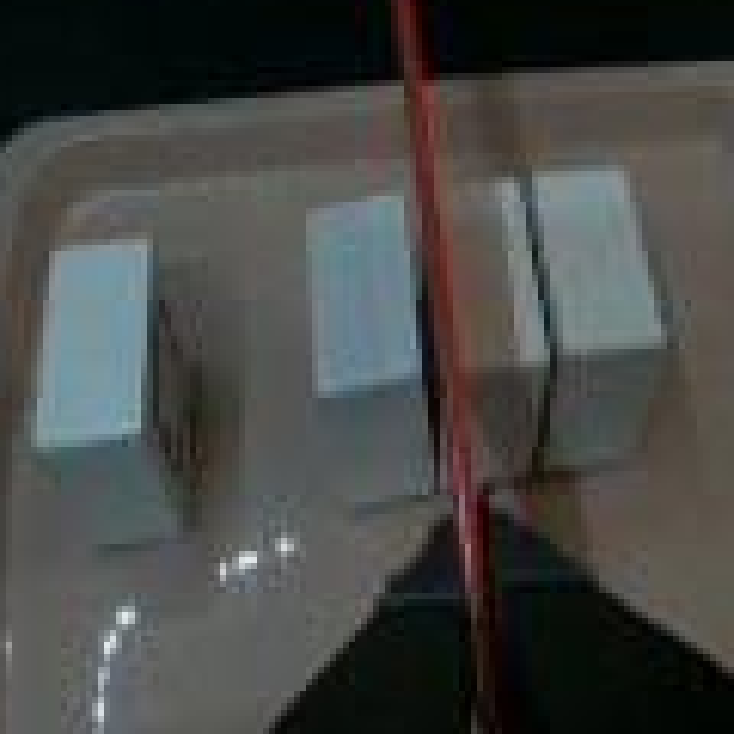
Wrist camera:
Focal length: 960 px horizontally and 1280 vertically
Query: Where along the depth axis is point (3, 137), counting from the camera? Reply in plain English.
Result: From the viewpoint of this photo, point (3, 137) is 0.233 m away.
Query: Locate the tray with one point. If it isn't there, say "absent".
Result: (39, 718)
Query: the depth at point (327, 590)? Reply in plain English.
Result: Point (327, 590) is at a depth of 0.182 m.
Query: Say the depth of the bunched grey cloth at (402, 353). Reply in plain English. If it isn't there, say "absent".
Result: absent
